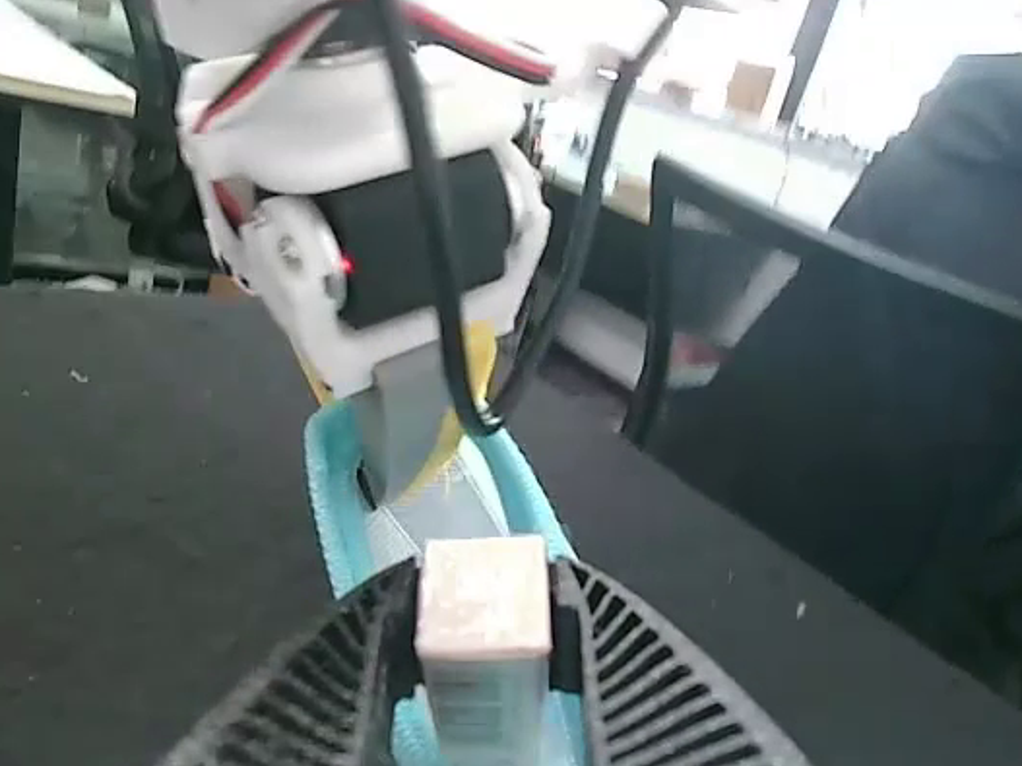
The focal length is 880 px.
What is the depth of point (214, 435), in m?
0.43
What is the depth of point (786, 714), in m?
0.37
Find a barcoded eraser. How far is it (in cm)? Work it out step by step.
Pixel: (481, 629)
Opposite edges: (422, 668), (548, 662)
Apparent size = √((548 - 422)² + (668 - 662)²) = 126 px
True size ≈ 1.7 cm
Depth = focal length · true size / apparent size = 880 · 1.7 / 126 = 11.9 cm
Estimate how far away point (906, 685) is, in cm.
41.6
